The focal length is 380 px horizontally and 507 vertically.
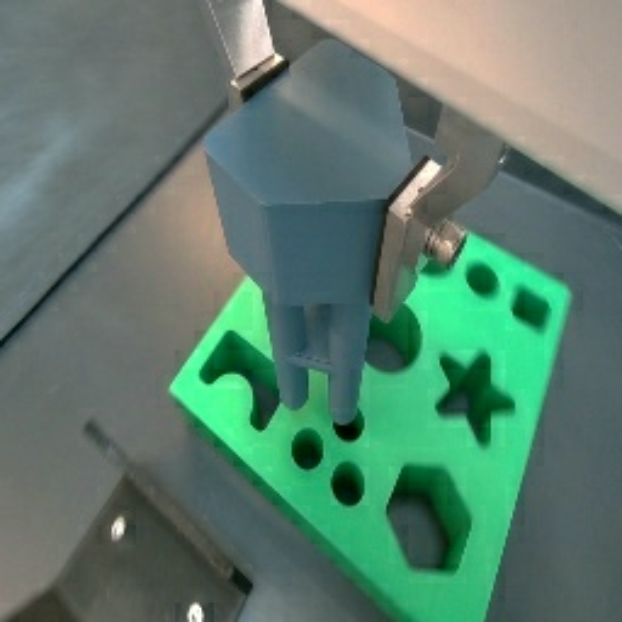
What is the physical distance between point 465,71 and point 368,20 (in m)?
0.022

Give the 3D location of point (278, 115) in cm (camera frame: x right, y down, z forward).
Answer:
(-0.9, -5.2, 13.3)

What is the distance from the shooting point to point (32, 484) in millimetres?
295

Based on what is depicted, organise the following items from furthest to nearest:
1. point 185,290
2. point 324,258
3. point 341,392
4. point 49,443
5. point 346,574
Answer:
point 185,290 → point 49,443 → point 346,574 → point 341,392 → point 324,258

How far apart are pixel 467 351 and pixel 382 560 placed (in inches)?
5.08

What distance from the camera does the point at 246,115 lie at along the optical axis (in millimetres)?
134

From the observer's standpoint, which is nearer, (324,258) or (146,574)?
(324,258)

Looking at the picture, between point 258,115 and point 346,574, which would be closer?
point 258,115

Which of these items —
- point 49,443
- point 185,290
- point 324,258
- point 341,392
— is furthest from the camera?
point 185,290

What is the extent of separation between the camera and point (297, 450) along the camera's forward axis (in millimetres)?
266

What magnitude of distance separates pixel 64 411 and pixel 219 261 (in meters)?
0.170

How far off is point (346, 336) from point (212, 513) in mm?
177

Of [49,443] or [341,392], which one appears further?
[49,443]

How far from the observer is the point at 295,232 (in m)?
0.123

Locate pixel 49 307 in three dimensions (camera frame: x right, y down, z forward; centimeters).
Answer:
(-24.9, -0.3, 36.9)

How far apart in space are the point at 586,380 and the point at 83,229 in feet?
1.609

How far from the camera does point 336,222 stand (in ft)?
0.392

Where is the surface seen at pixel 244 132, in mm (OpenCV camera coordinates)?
(-21, -46, 131)

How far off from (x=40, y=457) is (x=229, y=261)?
8.08 inches

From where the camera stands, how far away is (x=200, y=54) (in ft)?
1.574

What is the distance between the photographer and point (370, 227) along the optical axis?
12.0 centimetres

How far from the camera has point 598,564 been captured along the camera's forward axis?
26.2 cm

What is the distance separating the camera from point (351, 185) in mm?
117
